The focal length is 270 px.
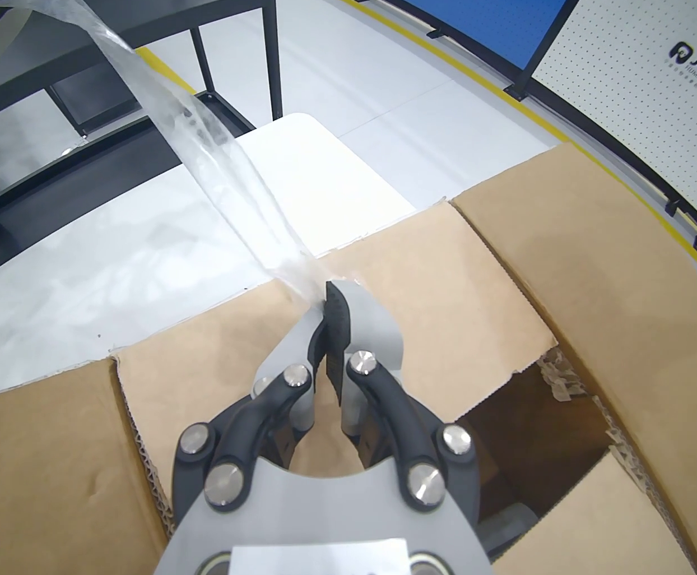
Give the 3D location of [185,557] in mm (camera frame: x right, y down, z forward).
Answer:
(-30, 49, 44)

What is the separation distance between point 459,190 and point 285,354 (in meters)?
1.391

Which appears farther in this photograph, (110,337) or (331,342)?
(110,337)

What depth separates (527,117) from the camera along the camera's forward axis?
166.9 centimetres

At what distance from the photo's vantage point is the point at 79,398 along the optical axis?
0.373 feet

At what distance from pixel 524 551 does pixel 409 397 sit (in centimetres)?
13.5

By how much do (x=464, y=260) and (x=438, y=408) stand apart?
0.303 ft

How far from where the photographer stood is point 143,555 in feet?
0.299

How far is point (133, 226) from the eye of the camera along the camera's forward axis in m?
0.336

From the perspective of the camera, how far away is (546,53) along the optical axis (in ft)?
5.029

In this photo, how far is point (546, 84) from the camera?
1627 millimetres

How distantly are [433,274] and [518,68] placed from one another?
7.575 feet

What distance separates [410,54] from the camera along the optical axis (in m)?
1.787

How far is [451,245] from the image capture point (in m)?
0.183

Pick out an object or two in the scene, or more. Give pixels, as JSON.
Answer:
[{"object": "clear tape strip", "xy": [207, 143]}]

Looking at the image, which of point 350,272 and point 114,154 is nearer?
point 350,272

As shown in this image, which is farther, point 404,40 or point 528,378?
point 404,40

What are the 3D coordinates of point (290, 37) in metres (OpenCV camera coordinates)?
(-0.384, -1.639, 1.706)
